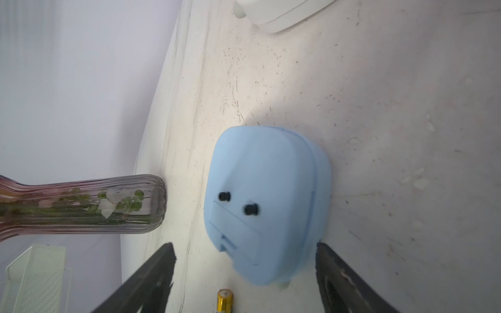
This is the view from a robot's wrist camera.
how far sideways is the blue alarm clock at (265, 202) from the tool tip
Right: 0.4 inches.

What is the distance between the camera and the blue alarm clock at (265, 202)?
About 4.0 inches.

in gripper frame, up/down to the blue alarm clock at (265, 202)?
Up: 0.7 inches.

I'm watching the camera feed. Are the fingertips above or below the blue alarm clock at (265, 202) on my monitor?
Below.

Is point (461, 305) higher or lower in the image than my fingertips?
Lower.

